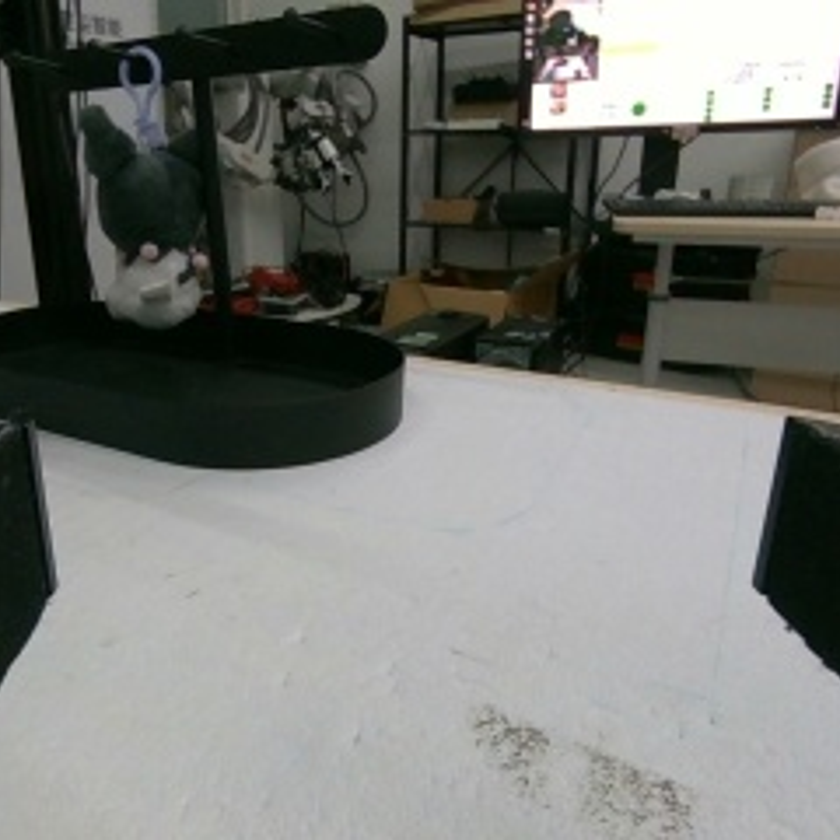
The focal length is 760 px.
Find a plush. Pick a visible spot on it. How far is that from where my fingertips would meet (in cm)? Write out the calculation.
Where the fingertips would meet: at (380, 463), depth ≈ 11.2 cm
Plush: at (148, 180), depth ≈ 43.4 cm
Forward = object depth − fingertip depth = 43.4 − 11.2 = 32.2 cm
Right of the fingertips ≈ -10.7 cm
Down from the fingertips ≈ -14.3 cm
Total distance = √(forward² + right² + down²) = √(32.2² + (-10.7)² + (-14.3)²) = 36.8 cm
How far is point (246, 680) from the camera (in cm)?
20.4
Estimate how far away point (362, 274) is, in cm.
337.4
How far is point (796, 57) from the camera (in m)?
1.422
